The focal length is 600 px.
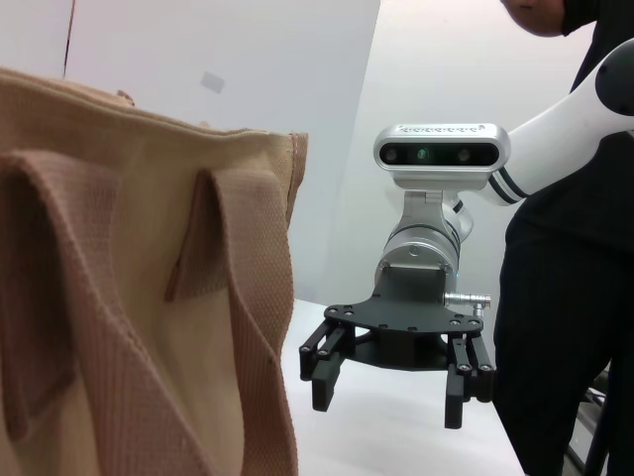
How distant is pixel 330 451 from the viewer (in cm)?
45.3

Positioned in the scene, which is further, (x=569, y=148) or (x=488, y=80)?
(x=488, y=80)

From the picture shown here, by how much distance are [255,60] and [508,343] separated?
590mm

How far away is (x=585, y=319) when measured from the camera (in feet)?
2.925

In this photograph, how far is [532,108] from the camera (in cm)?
176.1

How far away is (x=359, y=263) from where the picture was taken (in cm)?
185.7

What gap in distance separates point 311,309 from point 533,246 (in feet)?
1.233

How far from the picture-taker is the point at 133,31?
0.848 m

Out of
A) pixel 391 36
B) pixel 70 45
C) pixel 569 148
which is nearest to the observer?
pixel 569 148

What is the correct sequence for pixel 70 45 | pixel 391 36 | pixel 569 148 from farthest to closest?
pixel 391 36
pixel 70 45
pixel 569 148

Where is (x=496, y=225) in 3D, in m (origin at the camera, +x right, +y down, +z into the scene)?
(0.565, -0.046, 1.838)

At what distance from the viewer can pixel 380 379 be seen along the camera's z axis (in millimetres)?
613

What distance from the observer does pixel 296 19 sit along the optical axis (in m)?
0.847

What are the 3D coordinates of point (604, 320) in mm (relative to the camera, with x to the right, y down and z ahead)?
(427, 116, 884)

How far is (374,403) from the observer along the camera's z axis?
0.556 metres

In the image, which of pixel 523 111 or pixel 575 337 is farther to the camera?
pixel 523 111

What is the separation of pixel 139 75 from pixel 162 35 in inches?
2.58

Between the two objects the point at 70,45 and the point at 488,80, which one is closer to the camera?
the point at 70,45

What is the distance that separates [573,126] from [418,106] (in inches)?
50.78

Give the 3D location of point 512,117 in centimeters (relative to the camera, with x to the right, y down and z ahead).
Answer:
(58.7, -35.9, 176.6)

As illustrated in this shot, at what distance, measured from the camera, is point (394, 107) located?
1768 mm

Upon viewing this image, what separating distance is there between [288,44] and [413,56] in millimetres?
976

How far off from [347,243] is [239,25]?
3.510 feet
